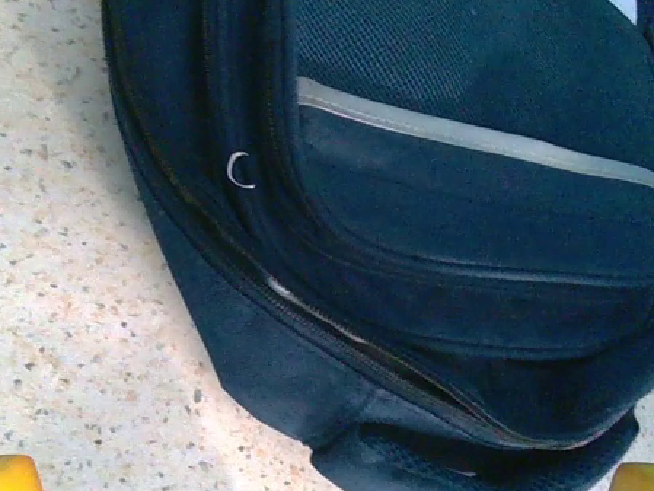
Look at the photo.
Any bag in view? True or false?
true
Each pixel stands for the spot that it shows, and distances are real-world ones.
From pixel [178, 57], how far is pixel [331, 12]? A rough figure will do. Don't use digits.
fifty-seven millimetres
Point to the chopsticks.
chopsticks not visible
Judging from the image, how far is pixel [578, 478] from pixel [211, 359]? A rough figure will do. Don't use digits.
one hundred fifty-four millimetres
